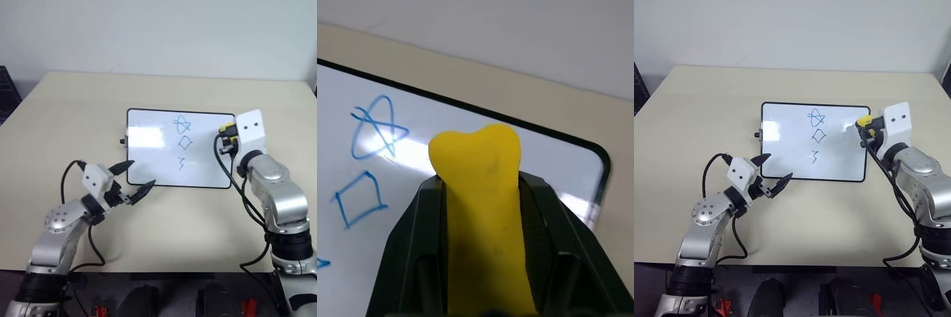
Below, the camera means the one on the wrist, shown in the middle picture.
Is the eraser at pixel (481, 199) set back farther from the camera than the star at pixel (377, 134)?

no

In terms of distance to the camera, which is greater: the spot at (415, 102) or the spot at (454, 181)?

the spot at (415, 102)

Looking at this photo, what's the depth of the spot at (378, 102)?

7.1 in

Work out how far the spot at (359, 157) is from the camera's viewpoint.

6.8 in

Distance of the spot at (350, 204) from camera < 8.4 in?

yes

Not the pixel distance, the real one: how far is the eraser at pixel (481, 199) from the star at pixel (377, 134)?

4.5 in

